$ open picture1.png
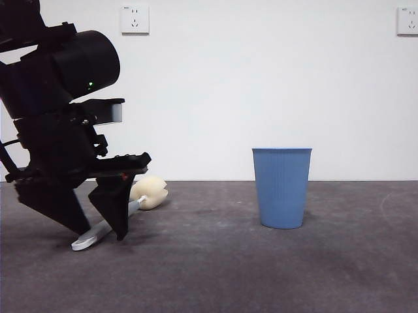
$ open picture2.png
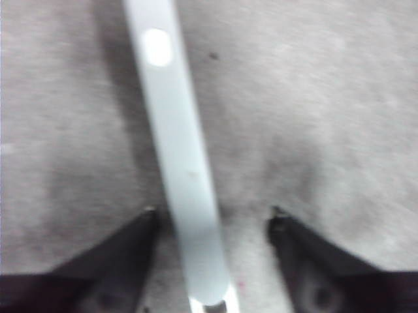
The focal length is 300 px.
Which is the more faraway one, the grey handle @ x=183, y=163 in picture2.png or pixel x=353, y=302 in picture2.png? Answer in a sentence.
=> It would be the grey handle @ x=183, y=163 in picture2.png.
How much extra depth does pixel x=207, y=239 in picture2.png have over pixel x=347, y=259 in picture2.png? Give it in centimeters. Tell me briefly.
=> Close to 2.7 cm.
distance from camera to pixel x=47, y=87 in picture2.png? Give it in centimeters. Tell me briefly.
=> Estimated at 13.9 cm.
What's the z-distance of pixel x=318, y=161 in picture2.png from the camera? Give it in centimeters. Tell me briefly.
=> Depth: 14.6 cm.
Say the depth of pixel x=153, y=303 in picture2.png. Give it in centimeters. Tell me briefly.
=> 13.2 cm.
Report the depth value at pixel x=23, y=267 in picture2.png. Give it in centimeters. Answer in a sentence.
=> I'd say 12.8 cm.
